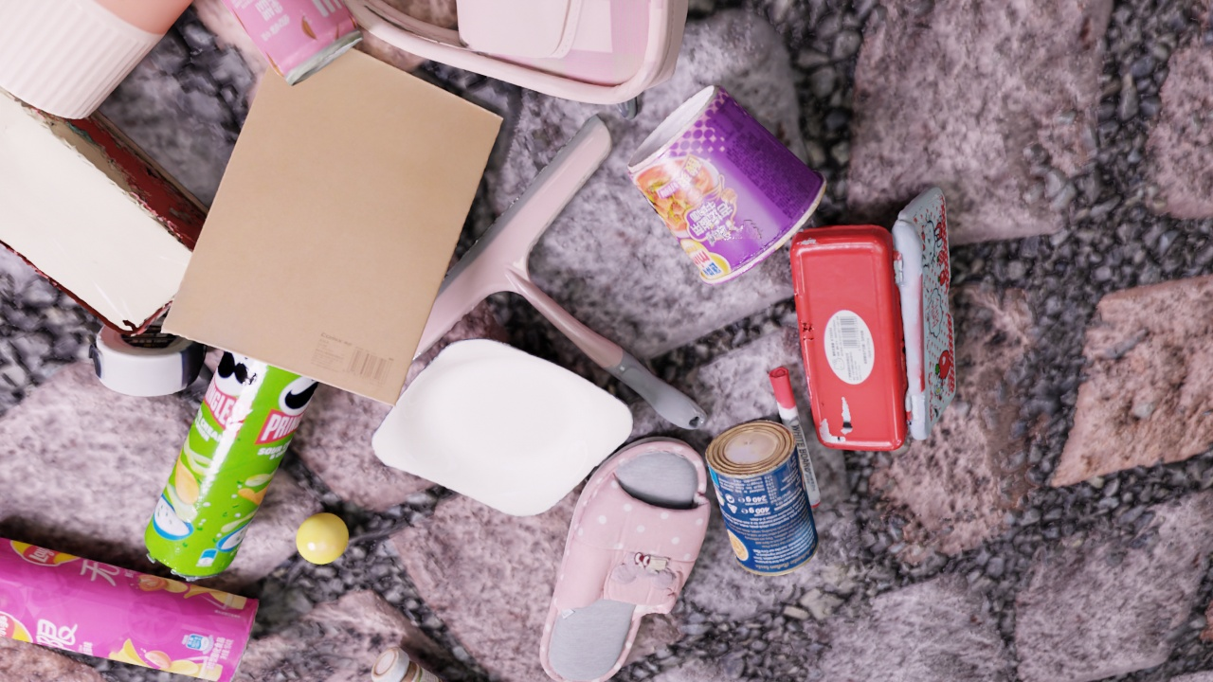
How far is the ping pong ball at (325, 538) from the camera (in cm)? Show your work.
Edges: (295, 538), (349, 538)
Real span across the view ~ 4.3 cm
Span in pixels = 349 - 295 = 54 px
Focal length ~ 870 px
Depth = focal length * real span / span in pixels = 870 * 4.3 / 54 = 69.3 cm
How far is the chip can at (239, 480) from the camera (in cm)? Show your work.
Edges: (272, 366), (175, 574)
Real span across the view ~ 16.7 cm
Span in pixels = sqrt((272 - 175)**2 + (574 - 366)**2) = 230 px
Depth = focal length * real span / span in pixels = 870 * 16.7 / 230 = 63.2 cm
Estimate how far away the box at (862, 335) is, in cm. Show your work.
Edges: (867, 225), (884, 450)
Real span across the view ~ 18.2 cm
Span in pixels = sqrt((884 - 867)**2 + (450 - 225)**2) = 226 px
Depth = focal length * real span / span in pixels = 870 * 18.2 / 226 = 70.1 cm
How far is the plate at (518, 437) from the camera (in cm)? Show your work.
Edges: (406, 388), (598, 465)
Real span across the view ~ 15.9 cm
Span in pixels = sqrt((598 - 406)**2 + (465 - 388)**2) = 207 px
Depth = focal length * real span / span in pixels = 870 * 15.9 / 207 = 66.8 cm
